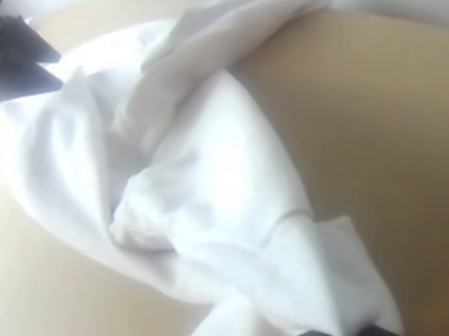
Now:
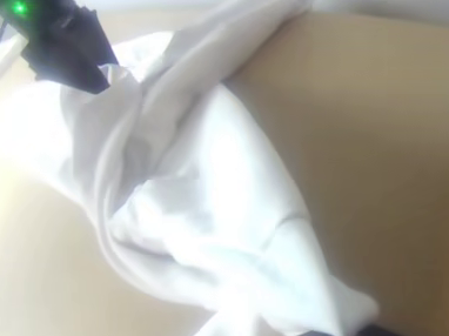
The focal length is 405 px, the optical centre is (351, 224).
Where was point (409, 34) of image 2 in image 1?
[430, 38]
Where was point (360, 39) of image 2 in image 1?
[379, 39]
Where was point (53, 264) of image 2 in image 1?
[43, 257]
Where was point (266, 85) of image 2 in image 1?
[274, 77]
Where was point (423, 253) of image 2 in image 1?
[436, 272]
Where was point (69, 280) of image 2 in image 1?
[58, 275]
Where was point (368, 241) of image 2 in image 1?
[377, 256]
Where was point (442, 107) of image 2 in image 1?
out of view
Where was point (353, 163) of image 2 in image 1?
[365, 171]
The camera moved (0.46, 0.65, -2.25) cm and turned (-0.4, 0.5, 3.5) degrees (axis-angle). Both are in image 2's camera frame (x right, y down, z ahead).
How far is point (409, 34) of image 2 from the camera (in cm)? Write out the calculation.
In image 1: (430, 38)
Lens distortion: too large to triangulate
Depth ~ 43.8 cm
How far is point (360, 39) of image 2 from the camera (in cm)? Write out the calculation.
In image 1: (379, 39)
Lens distortion: too large to triangulate
Depth ~ 43.9 cm
